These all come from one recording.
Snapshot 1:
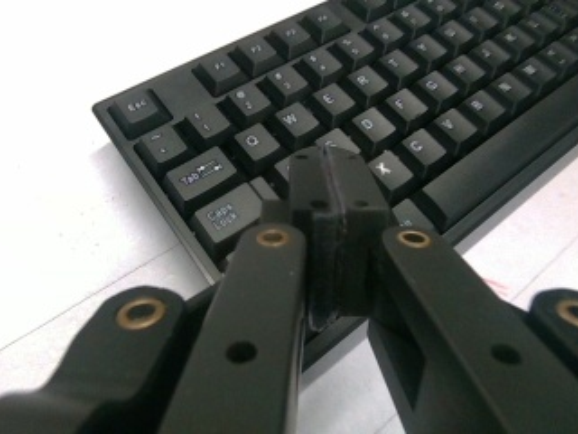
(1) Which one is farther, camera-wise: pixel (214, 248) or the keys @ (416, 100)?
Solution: the keys @ (416, 100)
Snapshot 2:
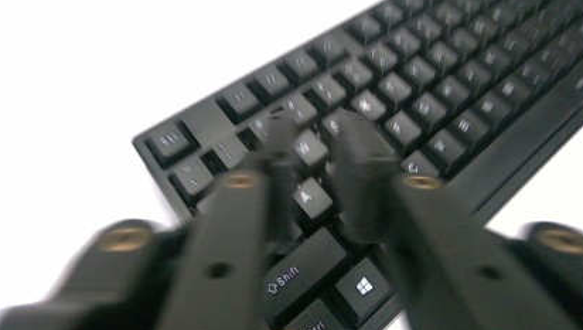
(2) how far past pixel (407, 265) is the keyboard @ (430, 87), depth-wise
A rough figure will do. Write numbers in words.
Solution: nine centimetres
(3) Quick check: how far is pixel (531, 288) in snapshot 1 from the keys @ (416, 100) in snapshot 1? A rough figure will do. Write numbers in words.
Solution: nine centimetres
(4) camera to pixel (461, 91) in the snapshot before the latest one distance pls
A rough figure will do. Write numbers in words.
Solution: seventeen centimetres
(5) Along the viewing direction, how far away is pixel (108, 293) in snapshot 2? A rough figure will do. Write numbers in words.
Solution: five centimetres
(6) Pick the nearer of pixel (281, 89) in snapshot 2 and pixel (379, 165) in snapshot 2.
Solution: pixel (379, 165) in snapshot 2
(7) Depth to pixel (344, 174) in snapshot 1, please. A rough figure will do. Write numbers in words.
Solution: nine centimetres
